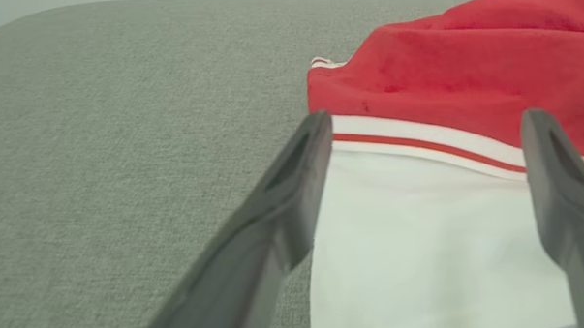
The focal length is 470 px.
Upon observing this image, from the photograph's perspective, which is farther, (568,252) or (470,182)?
(470,182)

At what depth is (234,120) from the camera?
0.28 metres

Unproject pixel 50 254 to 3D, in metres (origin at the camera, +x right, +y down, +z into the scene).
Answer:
(-0.100, 0.038, 0.235)

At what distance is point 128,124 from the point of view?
0.976 feet

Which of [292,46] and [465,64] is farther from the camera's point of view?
[292,46]

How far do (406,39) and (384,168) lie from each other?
7.8 cm

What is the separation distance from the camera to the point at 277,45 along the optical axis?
34.9 cm

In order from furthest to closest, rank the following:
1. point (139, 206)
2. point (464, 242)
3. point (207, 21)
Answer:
point (207, 21), point (139, 206), point (464, 242)

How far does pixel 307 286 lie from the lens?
0.20 m

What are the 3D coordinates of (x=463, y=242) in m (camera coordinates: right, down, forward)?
(0.071, 0.034, 0.191)

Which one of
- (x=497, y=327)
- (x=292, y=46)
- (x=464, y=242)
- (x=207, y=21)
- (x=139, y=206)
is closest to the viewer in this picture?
(x=497, y=327)

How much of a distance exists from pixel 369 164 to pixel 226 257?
0.514 feet

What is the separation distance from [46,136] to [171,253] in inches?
5.11

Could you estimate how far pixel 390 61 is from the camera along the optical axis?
0.26 m

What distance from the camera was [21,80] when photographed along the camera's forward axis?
367mm

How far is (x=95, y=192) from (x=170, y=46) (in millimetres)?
151

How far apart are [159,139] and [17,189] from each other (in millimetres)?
68

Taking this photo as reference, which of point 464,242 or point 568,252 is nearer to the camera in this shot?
point 568,252

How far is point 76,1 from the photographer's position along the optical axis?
2.186 ft

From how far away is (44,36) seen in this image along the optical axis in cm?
43.7

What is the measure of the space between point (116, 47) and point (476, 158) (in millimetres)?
290

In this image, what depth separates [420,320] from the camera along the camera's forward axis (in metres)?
0.18

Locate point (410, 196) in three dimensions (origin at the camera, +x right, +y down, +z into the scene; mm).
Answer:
(53, 16, 210)
